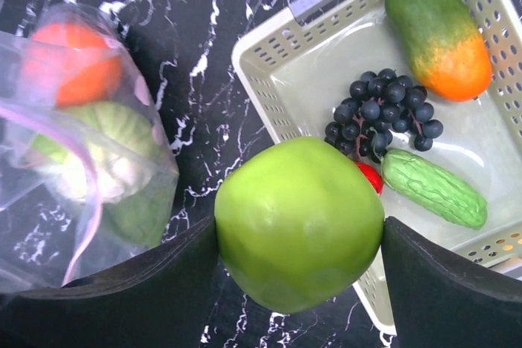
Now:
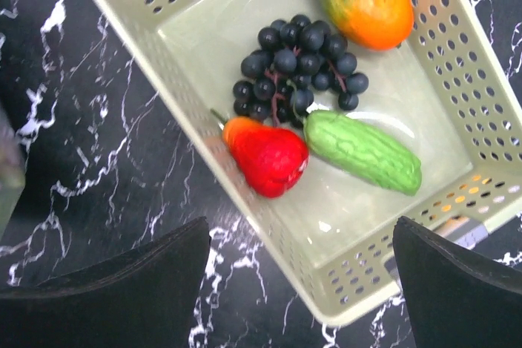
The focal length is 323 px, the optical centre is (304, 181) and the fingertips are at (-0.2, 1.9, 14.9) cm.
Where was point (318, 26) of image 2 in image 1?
[402, 80]
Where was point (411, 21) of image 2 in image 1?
[490, 77]
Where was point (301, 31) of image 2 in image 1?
[386, 87]
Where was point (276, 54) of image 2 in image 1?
[363, 103]
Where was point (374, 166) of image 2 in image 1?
[439, 204]
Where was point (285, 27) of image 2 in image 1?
[372, 81]
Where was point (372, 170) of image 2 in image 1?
[438, 206]
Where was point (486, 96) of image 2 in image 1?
out of view
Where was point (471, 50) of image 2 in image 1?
out of view
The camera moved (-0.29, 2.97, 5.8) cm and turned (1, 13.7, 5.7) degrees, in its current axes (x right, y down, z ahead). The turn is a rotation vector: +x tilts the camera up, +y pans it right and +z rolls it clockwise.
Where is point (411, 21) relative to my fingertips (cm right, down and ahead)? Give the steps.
In image 1: (490, 77)
Lens distortion: small
With the camera's turn undone = (490, 77) rotated by (-1, -13.7, -5.7) degrees = (388, 80)
Parallax in y = 80 - 21 = 59 px
Pixels from centre = 80 - 181 = -101 px
Depth = (focal length * move down - pixels from centre * move ahead) / parallax = (323 * 2.97 - (-101) * 5.8) / 59 = (959.31 - (-585.8)) / 59 = 1545.11 / 59 = 26.2 cm
Right of the camera ≈ 8.8 cm
Down from the camera ≈ -13.2 cm
From the fingertips = (right, down, depth) - fingertips = (8.8, -13.2, 26.2) - (-0.2, 1.9, 14.9) = (9.0, -15.1, 11.3) cm
Is that point where the fingertips would close? no
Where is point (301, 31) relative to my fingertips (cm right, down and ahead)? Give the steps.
In image 1: (386, 87)
Lens distortion: small
With the camera's turn undone = (386, 87) rotated by (-1, -13.7, -5.7) degrees = (298, 92)
Parallax in y = 92 - 31 = 61 px
Pixels from centre = 92 - 181 = -89 px
Depth = (focal length * move down - pixels from centre * move ahead) / parallax = (323 * 2.97 - (-89) * 5.8) / 61 = (959.31 - (-516.2)) / 61 = 1475.51 / 61 = 24.2 cm
Right of the camera = (x - centre x) * depth / focal length = (301 - 304) * 24.2 / 323 = -0.2 cm
Down from the camera = (y - centre y) * depth / focal length = (31 - 181) * 24.2 / 323 = -11.2 cm
From the fingertips = (right, down, depth) - fingertips = (-0.2, -11.2, 24.2) - (-0.2, 1.9, 14.9) = (0.0, -13.1, 9.3) cm
Is that point where the fingertips would close? no
